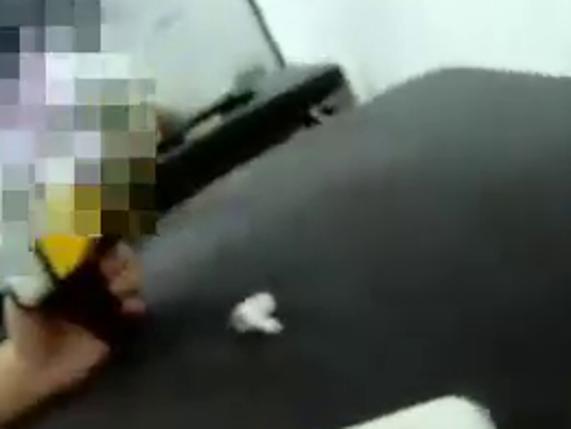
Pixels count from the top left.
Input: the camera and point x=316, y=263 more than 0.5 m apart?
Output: no
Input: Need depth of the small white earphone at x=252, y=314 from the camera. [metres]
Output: 0.238
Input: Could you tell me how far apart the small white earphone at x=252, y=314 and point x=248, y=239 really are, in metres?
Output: 0.126
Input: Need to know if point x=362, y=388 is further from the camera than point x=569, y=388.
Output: yes
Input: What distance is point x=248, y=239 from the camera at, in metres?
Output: 0.360
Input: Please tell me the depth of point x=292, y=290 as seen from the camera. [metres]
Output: 0.252
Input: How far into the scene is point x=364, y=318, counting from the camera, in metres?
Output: 0.195
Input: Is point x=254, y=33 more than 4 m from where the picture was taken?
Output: no
